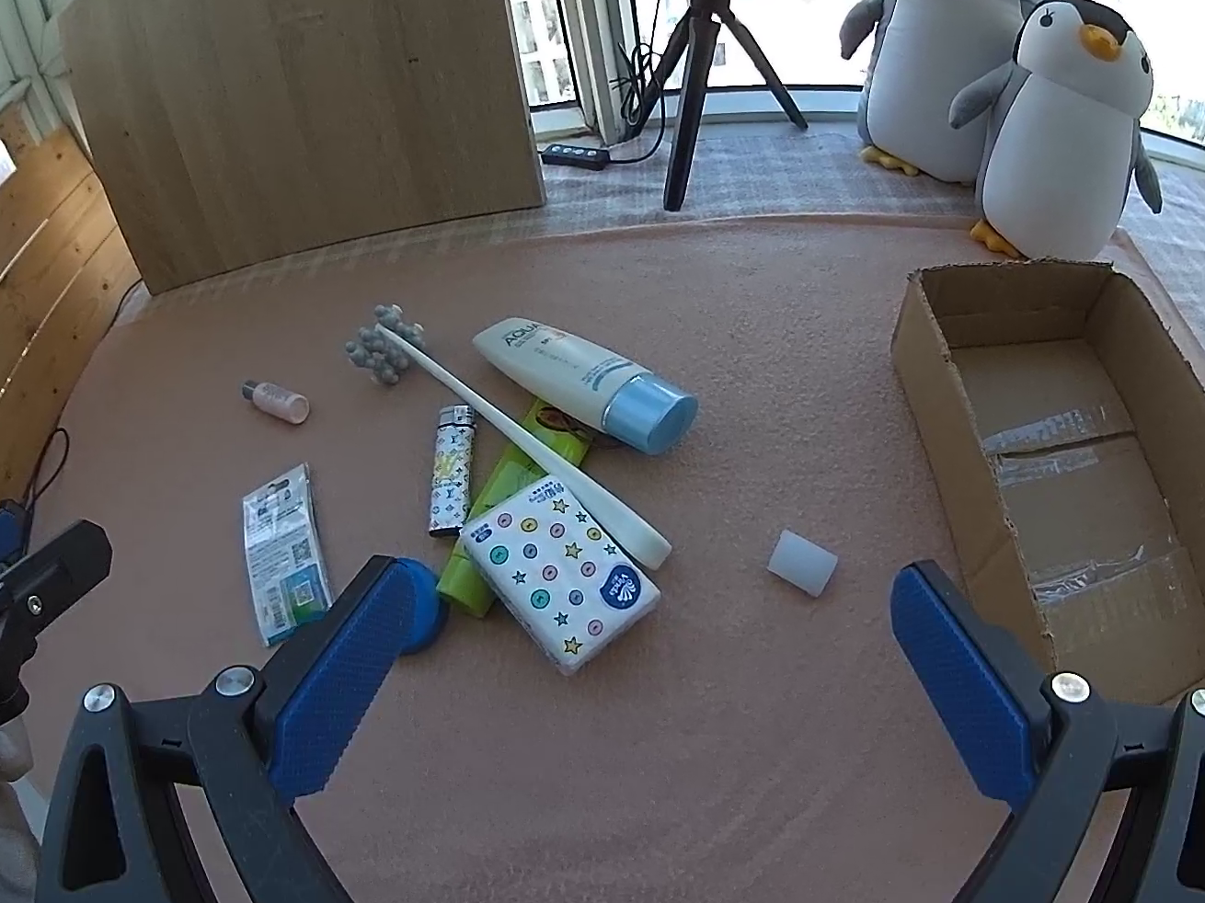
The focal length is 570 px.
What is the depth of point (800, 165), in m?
0.46
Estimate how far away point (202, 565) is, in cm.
27.8
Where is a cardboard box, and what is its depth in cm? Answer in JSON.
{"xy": [1095, 488], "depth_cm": 24.3}
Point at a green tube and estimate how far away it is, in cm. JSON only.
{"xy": [461, 584], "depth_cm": 23.8}
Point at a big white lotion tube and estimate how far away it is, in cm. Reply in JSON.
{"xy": [593, 384], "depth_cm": 28.3}
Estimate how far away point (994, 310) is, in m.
0.29
